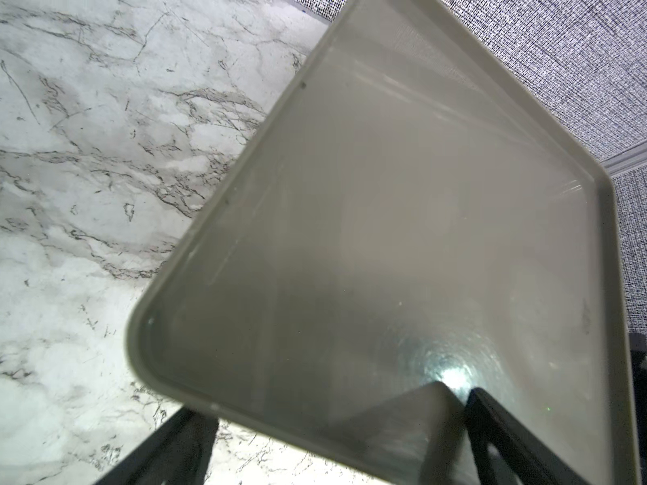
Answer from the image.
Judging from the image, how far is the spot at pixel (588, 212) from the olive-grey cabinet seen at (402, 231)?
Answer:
6.0 inches.
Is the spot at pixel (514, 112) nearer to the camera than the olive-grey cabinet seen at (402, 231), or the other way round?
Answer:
The olive-grey cabinet seen at (402, 231).
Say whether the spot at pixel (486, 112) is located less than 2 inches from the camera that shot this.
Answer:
No.
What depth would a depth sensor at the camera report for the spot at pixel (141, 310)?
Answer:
2.7 inches.
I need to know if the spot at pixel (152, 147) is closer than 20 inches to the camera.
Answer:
Yes.
